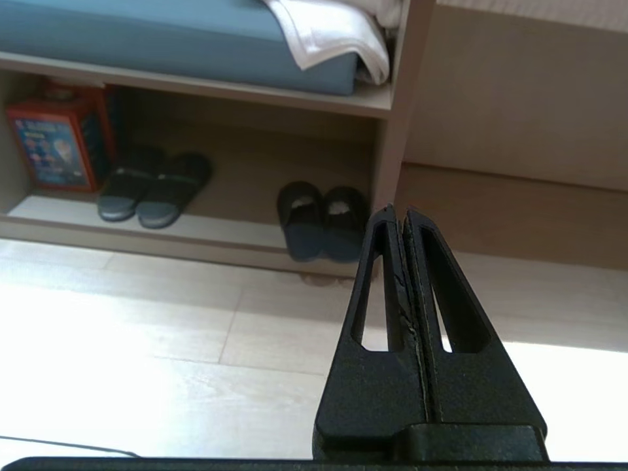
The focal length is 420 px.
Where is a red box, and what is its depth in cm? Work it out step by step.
Location: (56, 125)
Endpoints: (49, 97), (70, 189)
Size in the image = √((70 − 49)² + (189 − 97)²) = 94 px
True size ≈ 20.2 cm
Depth = focal length × true size / size in the image = 420 × 20.2 / 94 = 90.3 cm
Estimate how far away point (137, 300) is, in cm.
87.3
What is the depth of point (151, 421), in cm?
70.1
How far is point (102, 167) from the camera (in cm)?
99.4
